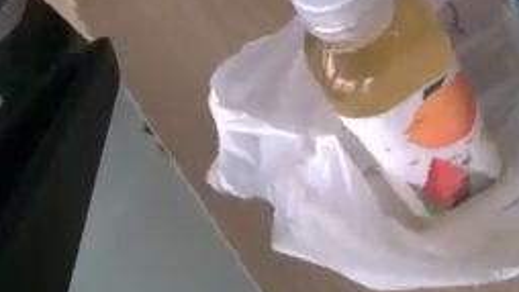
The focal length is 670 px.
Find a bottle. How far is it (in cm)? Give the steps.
Location: (381, 60)
Opposite edges: (335, 111), (447, 40)
Apparent span = √((447 − 335)² + (111 − 40)²) = 133 px
Actual span ≈ 5.9 cm
Distance from the camera = focal length × actual span ÷ apparent span = 670 × 5.9 ÷ 133 = 29.7 cm
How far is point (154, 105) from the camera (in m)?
0.534
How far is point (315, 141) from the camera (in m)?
0.314
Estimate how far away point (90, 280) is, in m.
1.473
